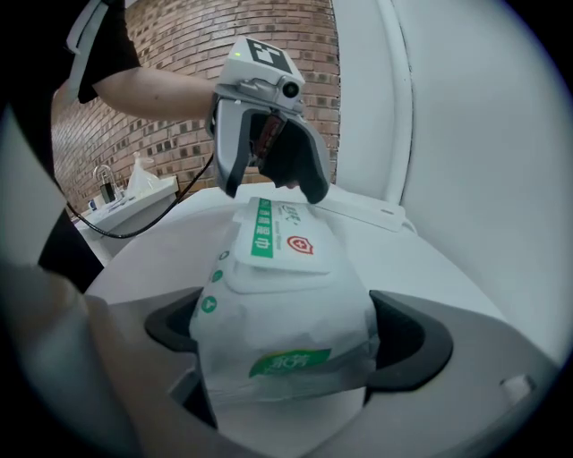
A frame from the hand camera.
Camera-to-pack at <284, 335> range?
Answer:
2.2 inches
How far into the scene is the point at <180, 171>, counting from the camera?
Answer:
22.3 inches
how far away is the point at <212, 262> from the camera in this shot
Answer:
6.7 inches
What's the distance from my viewpoint to the point at <286, 118>?
Answer:
4.8 inches
The point at <384, 214> and the point at <397, 295>: which is further from the camera?
Answer:
the point at <384, 214>
Find the depth of the point at <196, 222>.
Answer:
10.5 inches
